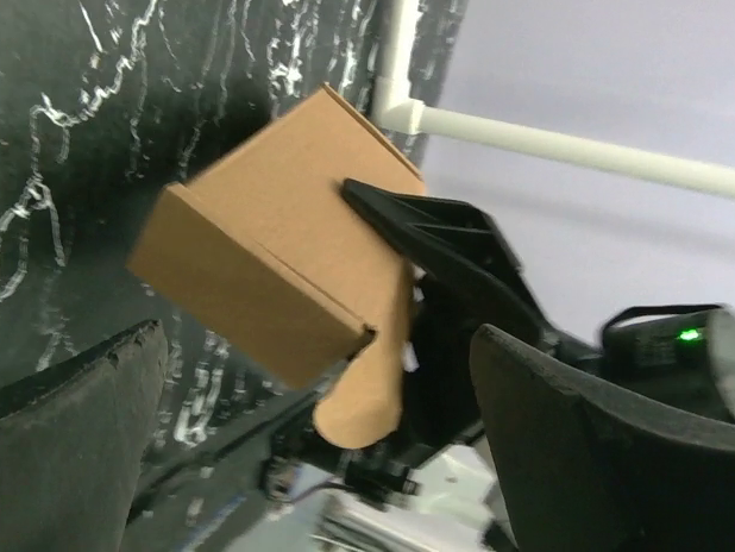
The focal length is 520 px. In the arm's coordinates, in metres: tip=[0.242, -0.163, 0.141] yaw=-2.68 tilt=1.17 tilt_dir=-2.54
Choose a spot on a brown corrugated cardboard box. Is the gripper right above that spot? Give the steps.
Brown corrugated cardboard box: pixel (258, 251)
Where the gripper would land: (0, 225)
Offset right in the image ≈ 0.033 m
Offset up in the image ≈ -0.008 m
Image right, in the arm's axes = (cos(yaw), sin(yaw)) = (cos(-2.68), sin(-2.68)) = (-0.895, -0.445)
Image up, in the arm's axes = (-sin(yaw), cos(yaw)) = (0.445, -0.895)
Move = offset right × image right + offset up × image up = 0.033 × (-0.895, -0.445) + (-0.008) × (0.445, -0.895) = (-0.033, -0.008) m
Target = tip + move = (0.242, -0.163) + (-0.033, -0.008) = (0.209, -0.171) m
Length of the move = √((-0.033)² + (-0.008)²) = 0.034 m
Lined up (within 0.02 m)? 0.034 ≥ 0.02, so no
